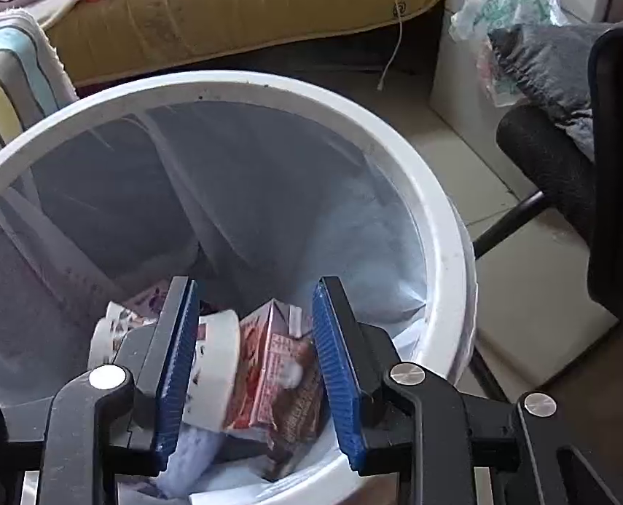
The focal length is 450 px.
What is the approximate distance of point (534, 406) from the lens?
0.075 metres

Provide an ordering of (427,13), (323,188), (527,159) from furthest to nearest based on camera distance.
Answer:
(427,13)
(527,159)
(323,188)

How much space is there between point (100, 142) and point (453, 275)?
0.204m

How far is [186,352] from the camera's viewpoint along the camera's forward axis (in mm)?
95

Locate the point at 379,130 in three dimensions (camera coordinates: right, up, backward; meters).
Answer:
(0.033, 0.057, -0.207)

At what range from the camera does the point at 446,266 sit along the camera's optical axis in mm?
162

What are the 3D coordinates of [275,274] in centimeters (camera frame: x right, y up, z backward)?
(-2.3, -1.5, -29.6)

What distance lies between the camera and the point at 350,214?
0.234 m

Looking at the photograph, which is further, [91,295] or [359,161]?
[91,295]

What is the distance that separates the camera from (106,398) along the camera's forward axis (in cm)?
7.1

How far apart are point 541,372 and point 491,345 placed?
0.105 meters

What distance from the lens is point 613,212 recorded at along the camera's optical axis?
0.282 meters

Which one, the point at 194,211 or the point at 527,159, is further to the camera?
the point at 527,159

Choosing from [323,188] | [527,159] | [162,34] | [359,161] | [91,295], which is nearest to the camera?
[359,161]

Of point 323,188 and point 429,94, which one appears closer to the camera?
point 323,188

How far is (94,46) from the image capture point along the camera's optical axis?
2.176 ft

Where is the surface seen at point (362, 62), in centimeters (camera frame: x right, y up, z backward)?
(13.9, 47.4, -105.9)

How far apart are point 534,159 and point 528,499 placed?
1.307 feet

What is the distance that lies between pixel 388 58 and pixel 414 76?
0.079 metres

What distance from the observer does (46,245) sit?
0.232m

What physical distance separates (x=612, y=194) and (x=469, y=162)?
0.689 meters

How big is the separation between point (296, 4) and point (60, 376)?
0.751 metres

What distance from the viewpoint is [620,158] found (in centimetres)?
26.3
